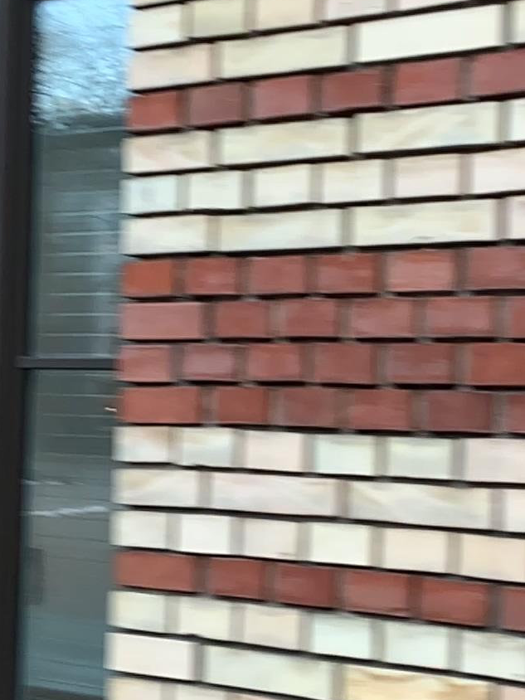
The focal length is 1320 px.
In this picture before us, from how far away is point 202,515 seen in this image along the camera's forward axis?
215 cm

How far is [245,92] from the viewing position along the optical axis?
83.8 inches

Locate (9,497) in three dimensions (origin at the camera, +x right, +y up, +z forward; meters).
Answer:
(-0.51, -0.30, 2.73)

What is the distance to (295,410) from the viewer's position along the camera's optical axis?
6.72 feet

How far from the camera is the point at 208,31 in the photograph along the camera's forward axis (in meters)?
2.20

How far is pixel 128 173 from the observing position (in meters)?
2.25

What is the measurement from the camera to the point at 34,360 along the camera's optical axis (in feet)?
9.19

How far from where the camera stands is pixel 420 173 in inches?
76.5

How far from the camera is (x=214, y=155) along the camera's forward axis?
2.16 metres

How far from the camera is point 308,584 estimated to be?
6.66 feet

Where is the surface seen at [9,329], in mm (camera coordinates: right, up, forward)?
(-510, 42, 2736)
